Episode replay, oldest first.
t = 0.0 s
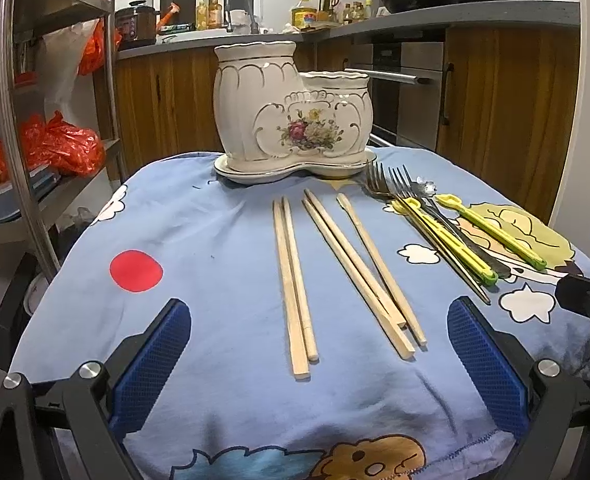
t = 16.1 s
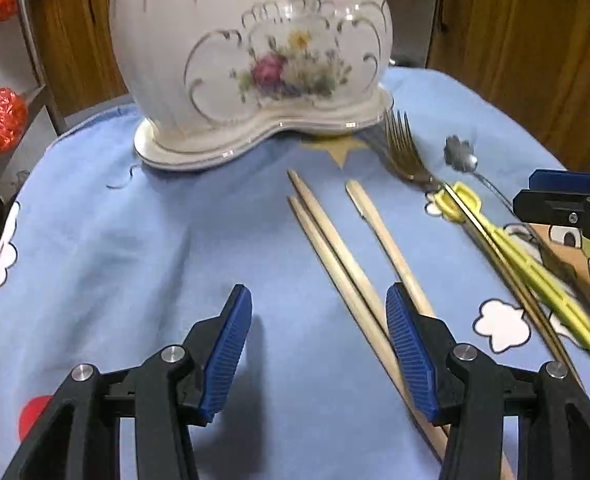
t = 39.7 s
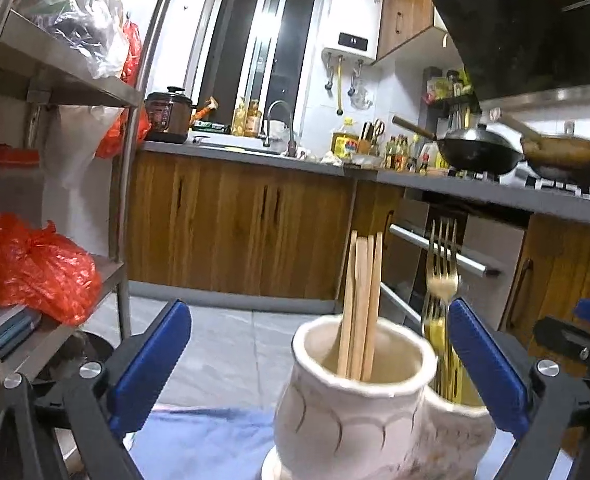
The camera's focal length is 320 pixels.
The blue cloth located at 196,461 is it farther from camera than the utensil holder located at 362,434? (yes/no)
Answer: yes
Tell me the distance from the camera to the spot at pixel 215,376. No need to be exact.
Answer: 42 in
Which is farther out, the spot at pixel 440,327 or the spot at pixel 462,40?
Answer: the spot at pixel 462,40
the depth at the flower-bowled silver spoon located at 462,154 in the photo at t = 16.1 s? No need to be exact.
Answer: 8 in
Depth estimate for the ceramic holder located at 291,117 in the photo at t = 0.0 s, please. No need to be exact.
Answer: 12 in
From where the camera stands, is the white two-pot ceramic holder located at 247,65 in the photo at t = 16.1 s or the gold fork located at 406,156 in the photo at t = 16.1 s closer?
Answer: the white two-pot ceramic holder
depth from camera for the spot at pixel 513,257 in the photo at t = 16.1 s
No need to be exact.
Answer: 5 in
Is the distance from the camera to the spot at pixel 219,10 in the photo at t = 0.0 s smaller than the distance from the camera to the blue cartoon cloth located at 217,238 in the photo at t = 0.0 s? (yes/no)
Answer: no
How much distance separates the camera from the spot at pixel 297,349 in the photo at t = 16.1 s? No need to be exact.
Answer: 5 in
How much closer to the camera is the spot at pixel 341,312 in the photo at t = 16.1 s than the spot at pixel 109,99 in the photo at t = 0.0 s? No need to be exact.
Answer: 25 in
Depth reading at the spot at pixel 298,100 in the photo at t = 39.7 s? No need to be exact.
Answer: 81 in
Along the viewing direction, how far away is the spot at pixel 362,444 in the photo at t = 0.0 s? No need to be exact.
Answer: 5 in
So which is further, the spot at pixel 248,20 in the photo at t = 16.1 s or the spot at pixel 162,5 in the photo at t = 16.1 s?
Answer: the spot at pixel 248,20 in the photo at t = 16.1 s
